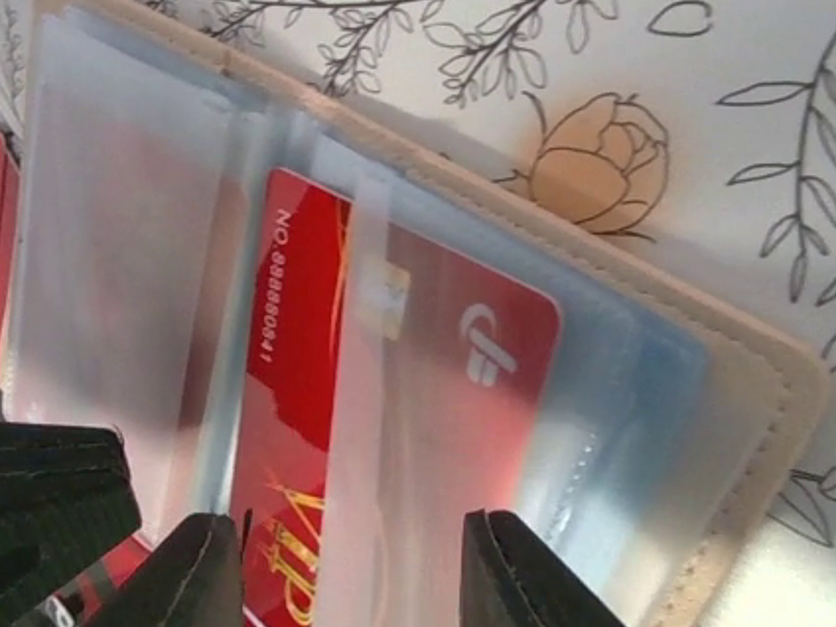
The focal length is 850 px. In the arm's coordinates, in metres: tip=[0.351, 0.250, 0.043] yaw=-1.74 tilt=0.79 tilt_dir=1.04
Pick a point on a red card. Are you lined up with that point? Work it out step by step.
Red card: pixel (466, 326)
Where the gripper would land if lowered straight down: (485, 487)
Error right in the picture ≈ -0.003 m
Error up in the picture ≈ 0.022 m
Picture right, in the arm's axes = (cos(yaw), sin(yaw)) = (cos(-1.74), sin(-1.74)) = (-0.168, -0.986)
Picture up, in the arm's axes = (-sin(yaw), cos(yaw)) = (0.986, -0.168)
Move = error right × picture right + error up × picture up = -0.003 × (-0.168, -0.986) + 0.022 × (0.986, -0.168) = (0.022, -0.001) m
New position = tip + move = (0.351, 0.250) + (0.022, -0.001) = (0.373, 0.249) m
Distance to move = √(0.022² + (-0.001)²) = 0.022 m
Lined up (within 0.02 m)? 0.022 ≥ 0.02, so no
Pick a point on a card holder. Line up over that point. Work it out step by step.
Card holder: pixel (681, 401)
Where the gripper would land if lowered straight down: (485, 487)
Error right in the picture ≈ 0.023 m
Error up in the picture ≈ 0.017 m
Picture right, in the arm's axes = (cos(yaw), sin(yaw)) = (cos(-1.74), sin(-1.74)) = (-0.168, -0.986)
Picture up, in the arm's axes = (-sin(yaw), cos(yaw)) = (0.986, -0.168)
Move = error right × picture right + error up × picture up = 0.023 × (-0.168, -0.986) + 0.017 × (0.986, -0.168) = (0.013, -0.026) m
New position = tip + move = (0.351, 0.250) + (0.013, -0.026) = (0.364, 0.224) m
Distance to move = √(0.013² + (-0.026)²) = 0.029 m
Lined up before the move (within 0.02 m)? 0.029 ≥ 0.02, so no
